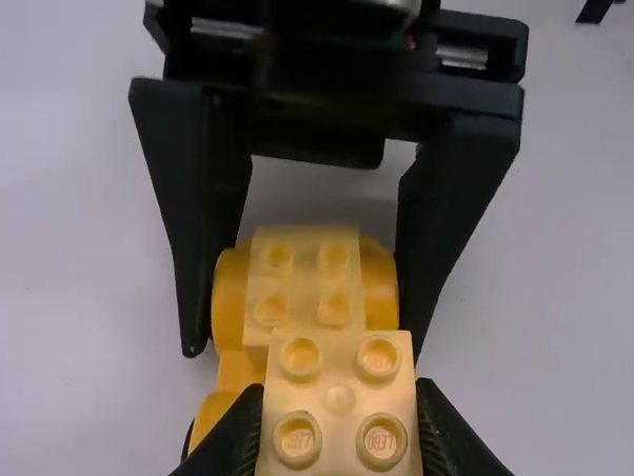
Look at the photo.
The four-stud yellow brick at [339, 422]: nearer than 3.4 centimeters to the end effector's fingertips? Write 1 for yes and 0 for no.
1
